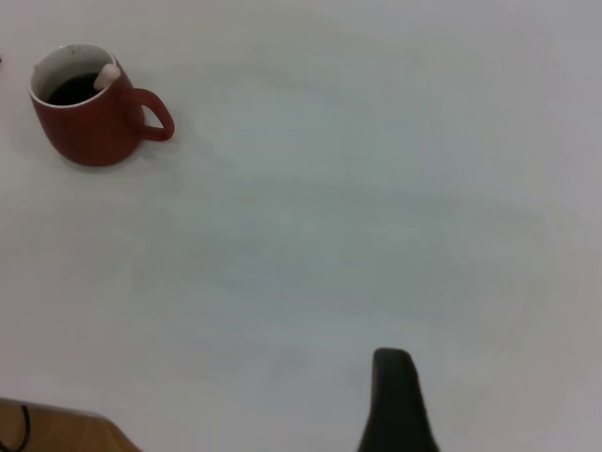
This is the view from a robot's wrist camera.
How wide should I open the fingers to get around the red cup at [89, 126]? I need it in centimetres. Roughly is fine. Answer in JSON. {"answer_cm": 10}
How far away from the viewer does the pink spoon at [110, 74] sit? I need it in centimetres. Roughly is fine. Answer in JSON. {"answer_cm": 52}
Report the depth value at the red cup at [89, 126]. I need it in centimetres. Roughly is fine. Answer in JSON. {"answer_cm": 54}
